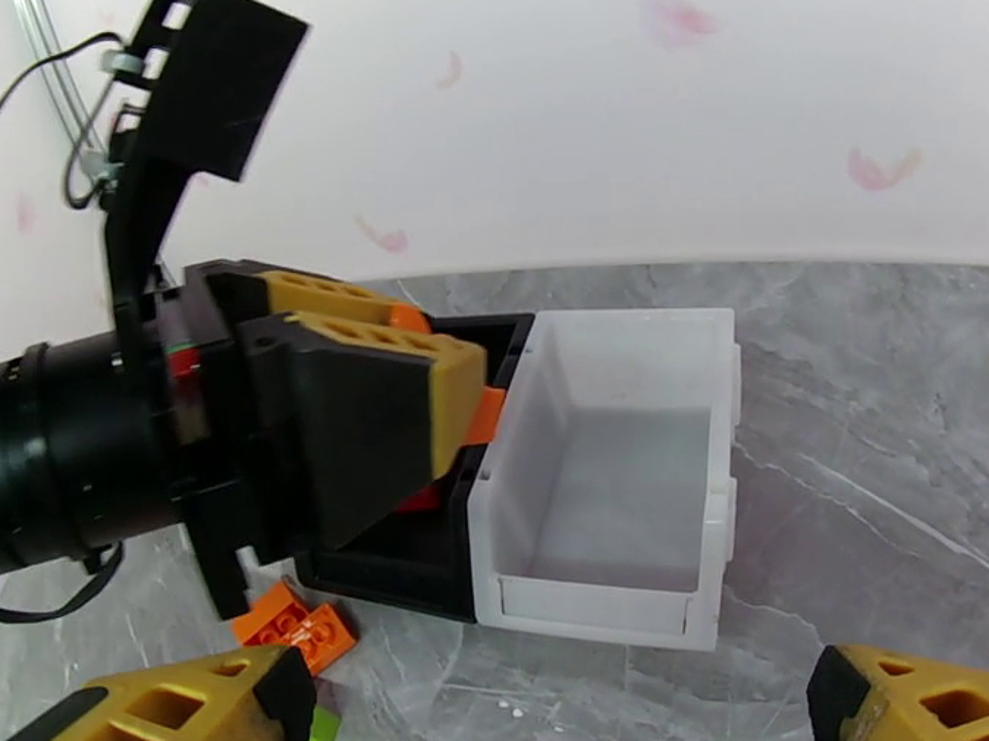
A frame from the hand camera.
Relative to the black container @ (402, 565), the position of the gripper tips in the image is lower.
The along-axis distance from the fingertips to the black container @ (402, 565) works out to 17 cm.
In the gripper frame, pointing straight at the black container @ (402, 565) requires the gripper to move down.
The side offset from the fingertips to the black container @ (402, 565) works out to 8 cm to the left.
